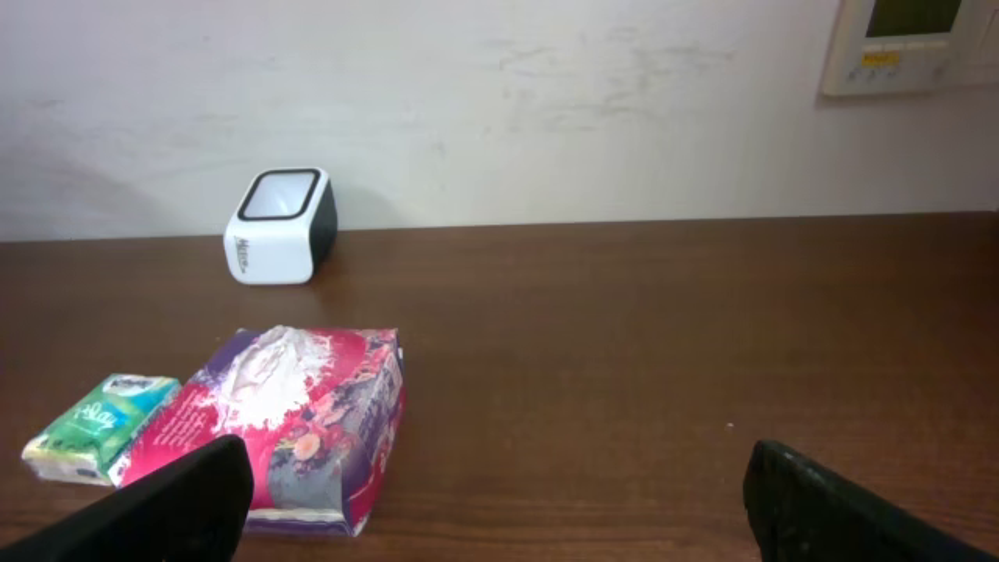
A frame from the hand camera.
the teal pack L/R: left
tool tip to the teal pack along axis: 15.5 cm
